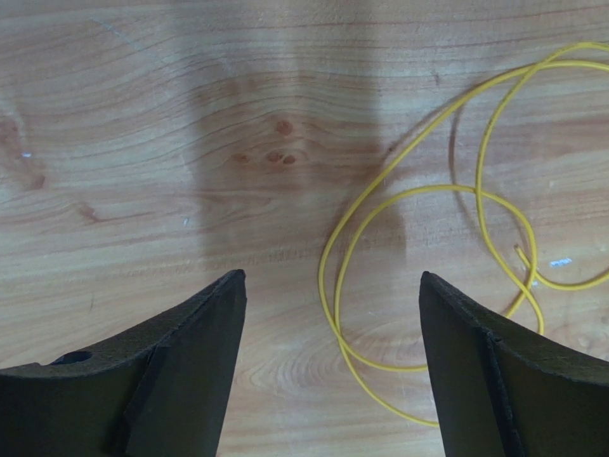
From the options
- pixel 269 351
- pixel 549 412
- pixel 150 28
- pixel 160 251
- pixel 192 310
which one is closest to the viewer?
pixel 549 412

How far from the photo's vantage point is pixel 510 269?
0.166 meters

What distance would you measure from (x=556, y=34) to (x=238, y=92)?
105 millimetres

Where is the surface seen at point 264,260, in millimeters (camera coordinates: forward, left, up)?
(164, 16, -13)

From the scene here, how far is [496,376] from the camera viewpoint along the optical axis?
77 millimetres

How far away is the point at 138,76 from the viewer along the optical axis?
5.30 inches

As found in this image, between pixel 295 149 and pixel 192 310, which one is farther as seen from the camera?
pixel 295 149

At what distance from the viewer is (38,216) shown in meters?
0.156

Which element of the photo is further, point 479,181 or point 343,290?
point 343,290

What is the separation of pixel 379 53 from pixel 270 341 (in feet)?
0.406

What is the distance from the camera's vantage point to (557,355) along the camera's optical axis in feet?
0.248

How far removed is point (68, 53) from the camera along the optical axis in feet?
0.432

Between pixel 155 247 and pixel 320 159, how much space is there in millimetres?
72

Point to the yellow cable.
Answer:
(495, 200)

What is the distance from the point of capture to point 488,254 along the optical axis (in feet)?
0.534

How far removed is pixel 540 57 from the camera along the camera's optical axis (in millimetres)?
130

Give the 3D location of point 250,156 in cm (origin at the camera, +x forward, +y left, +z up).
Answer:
(14.6, 1.8, 2.5)

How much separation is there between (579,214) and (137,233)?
0.171 meters
